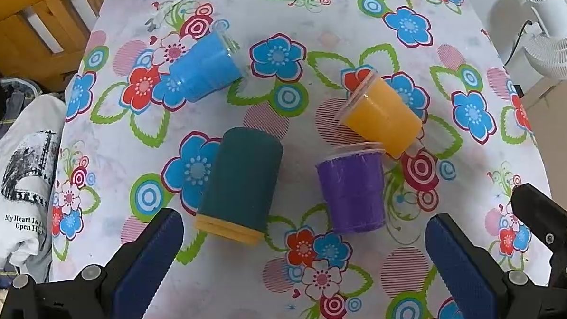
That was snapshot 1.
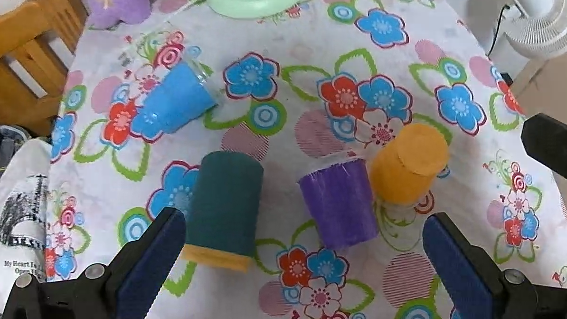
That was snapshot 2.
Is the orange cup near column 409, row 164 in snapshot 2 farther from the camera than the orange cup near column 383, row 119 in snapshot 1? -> No
